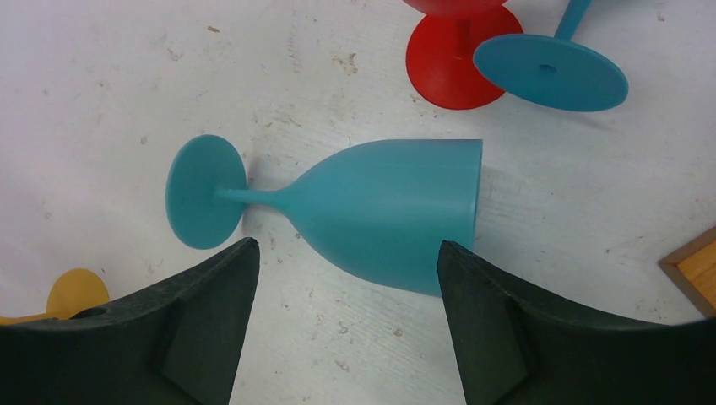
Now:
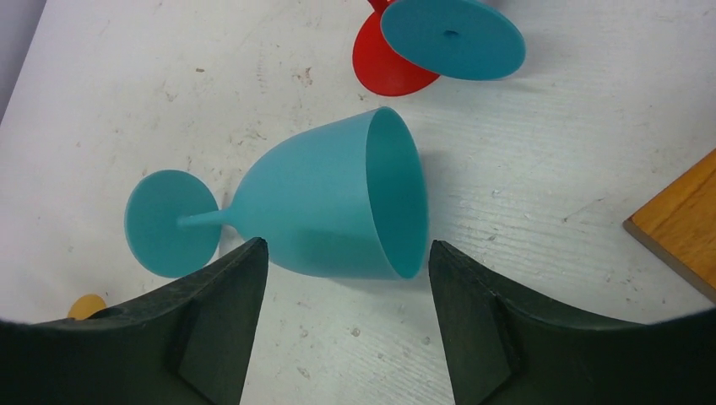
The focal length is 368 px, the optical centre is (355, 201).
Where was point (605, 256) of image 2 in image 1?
[638, 286]
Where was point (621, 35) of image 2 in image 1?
[683, 84]
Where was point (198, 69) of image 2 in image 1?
[211, 28]
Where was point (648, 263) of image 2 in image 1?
[674, 297]
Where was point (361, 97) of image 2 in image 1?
[414, 99]
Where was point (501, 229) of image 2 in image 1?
[547, 251]
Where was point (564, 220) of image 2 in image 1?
[606, 251]
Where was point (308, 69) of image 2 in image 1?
[352, 55]
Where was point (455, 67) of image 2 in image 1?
[525, 91]
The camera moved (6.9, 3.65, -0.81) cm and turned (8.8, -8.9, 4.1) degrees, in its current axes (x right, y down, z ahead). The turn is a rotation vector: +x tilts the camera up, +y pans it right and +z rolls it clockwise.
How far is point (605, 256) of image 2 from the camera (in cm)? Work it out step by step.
Match in image 1: (638, 286)
Lens distortion: small
With the camera's turn undone = (638, 286) rotated by (-8.8, 8.9, -4.1) degrees = (770, 339)
Disparity in x = 770 - 605 = 165 px
Pixels from centre = 770 - 355 = 415 px
Depth = (focal length × move right - pixels from centre × move ahead) / disparity = (368 × 6.9 - 415 × (-0.81)) / 165 = (2539.2 - (-336.15)) / 165 = 2875.35 / 165 = 17.4 cm
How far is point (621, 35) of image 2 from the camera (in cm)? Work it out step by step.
Match in image 1: (683, 84)
Lens distortion: small
With the camera's turn undone = (683, 84) rotated by (-8.8, 8.9, -4.1) degrees = (774, 102)
Disparity in x = 774 - 621 = 153 px
Pixels from centre = 774 - 355 = 419 px
Depth = (focal length × move right - pixels from centre × move ahead) / disparity = (368 × 6.9 - 419 × (-0.81)) / 153 = (2539.2 - (-339.39)) / 153 = 2878.59 / 153 = 18.8 cm
